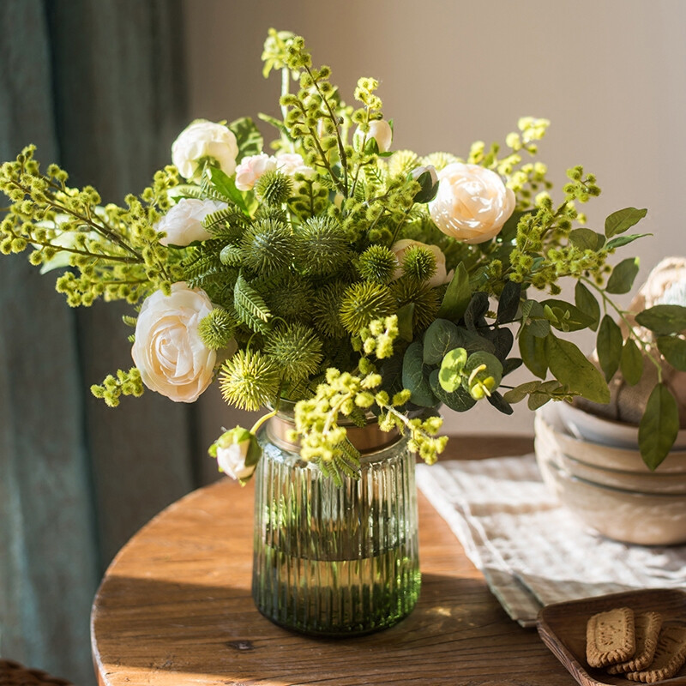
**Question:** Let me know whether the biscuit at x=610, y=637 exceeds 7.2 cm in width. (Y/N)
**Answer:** N

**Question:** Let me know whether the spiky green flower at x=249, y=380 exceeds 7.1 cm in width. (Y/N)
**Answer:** N

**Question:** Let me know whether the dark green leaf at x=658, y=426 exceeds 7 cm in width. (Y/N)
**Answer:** N

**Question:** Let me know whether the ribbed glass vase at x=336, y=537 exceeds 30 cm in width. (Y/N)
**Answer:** N

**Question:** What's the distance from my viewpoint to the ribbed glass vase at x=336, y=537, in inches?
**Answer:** 46.0

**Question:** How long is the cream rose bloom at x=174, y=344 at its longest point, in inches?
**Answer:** 3.6

